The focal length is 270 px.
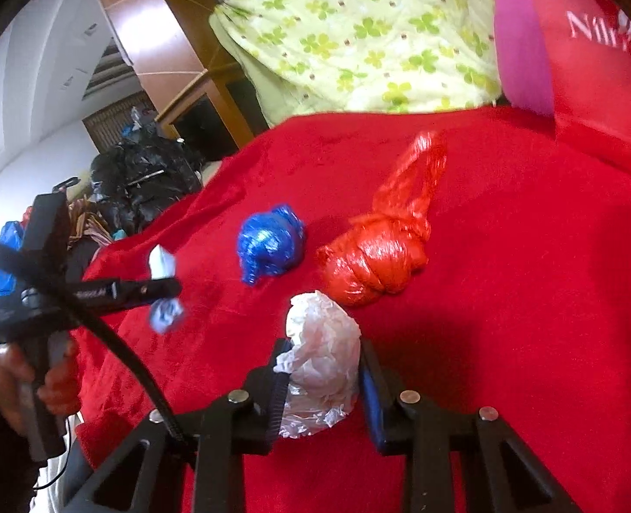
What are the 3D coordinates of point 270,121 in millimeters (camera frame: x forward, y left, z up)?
(1016, 189, 570)

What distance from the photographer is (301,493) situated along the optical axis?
0.315 feet

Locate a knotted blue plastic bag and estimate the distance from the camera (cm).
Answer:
(269, 243), 23.9 cm

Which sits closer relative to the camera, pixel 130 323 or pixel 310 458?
pixel 310 458

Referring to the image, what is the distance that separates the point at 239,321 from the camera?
0.232m

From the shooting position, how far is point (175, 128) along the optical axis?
98.5cm

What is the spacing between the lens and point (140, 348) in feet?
0.962

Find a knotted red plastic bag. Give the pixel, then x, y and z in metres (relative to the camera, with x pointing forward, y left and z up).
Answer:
(381,247), at (0.150, -0.037, 0.005)

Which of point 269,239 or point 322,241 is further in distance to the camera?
point 322,241

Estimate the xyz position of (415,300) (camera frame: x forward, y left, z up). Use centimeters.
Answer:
(16.3, -6.5, -2.8)

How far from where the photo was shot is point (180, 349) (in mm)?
242

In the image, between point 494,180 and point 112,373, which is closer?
point 494,180

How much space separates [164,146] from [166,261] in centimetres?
90.2

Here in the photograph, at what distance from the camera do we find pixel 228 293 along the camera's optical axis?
281mm

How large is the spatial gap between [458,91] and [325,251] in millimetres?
736

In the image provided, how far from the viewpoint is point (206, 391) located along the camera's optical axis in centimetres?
18.1

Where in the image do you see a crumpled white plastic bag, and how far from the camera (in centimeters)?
[320, 356], 9.5 centimeters

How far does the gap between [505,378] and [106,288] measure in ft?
0.789

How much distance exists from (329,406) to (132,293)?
0.162 m

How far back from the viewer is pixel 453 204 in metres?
0.220
